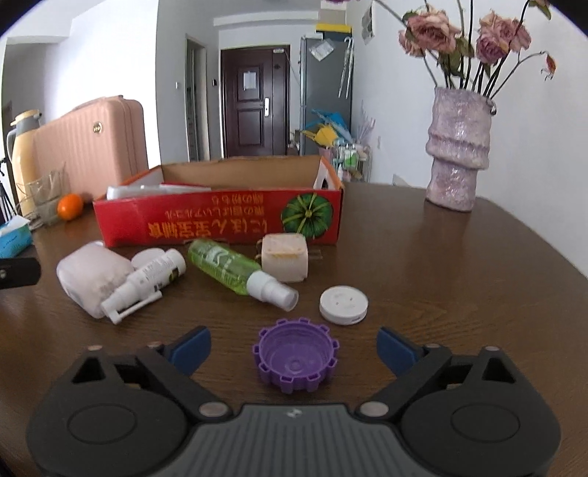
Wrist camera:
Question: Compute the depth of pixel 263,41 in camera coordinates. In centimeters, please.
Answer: 332.6cm

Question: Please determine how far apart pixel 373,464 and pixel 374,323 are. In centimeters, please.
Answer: 18.1cm

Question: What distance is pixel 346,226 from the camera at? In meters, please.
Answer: 0.378m

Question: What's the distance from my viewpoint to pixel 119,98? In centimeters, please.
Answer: 42.1cm

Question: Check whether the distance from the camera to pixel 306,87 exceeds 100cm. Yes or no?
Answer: Yes

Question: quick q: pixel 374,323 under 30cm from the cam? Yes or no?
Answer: Yes

